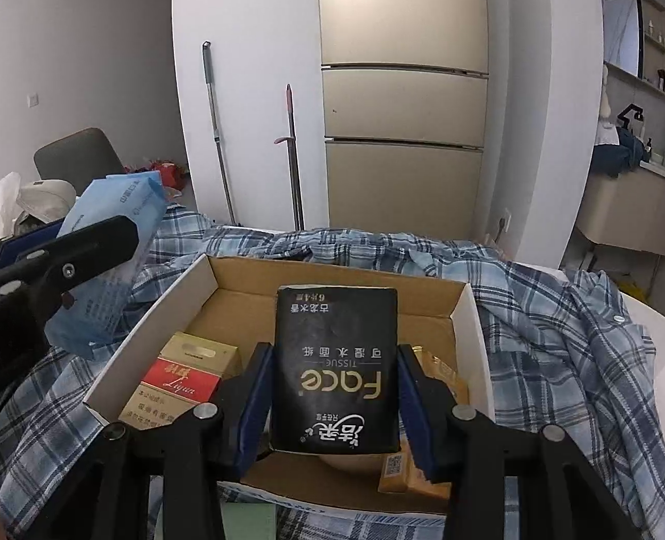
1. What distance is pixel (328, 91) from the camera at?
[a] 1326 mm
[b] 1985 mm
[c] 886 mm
[c]
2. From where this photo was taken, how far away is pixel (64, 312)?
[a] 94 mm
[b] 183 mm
[a]
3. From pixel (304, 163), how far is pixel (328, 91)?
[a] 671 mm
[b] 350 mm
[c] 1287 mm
[a]
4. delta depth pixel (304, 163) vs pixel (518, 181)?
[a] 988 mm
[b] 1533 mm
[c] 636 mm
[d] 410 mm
[d]
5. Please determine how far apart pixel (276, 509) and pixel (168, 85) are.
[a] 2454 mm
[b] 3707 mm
[b]
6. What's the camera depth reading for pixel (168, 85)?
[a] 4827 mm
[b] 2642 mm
[b]
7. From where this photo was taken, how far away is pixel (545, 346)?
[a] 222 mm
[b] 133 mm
[a]
